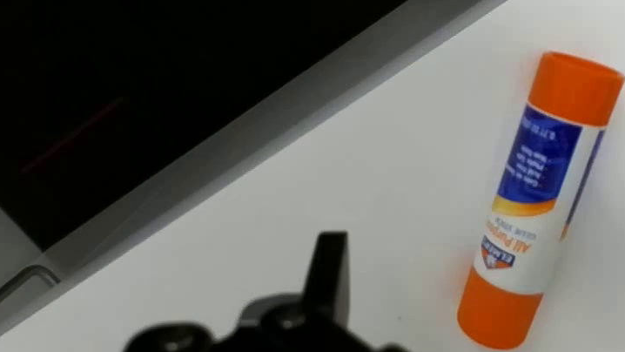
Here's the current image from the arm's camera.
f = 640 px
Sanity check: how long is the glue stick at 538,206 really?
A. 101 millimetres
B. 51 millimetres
A
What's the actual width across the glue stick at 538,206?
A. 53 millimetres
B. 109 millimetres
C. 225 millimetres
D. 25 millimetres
D
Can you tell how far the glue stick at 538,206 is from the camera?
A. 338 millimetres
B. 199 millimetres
B
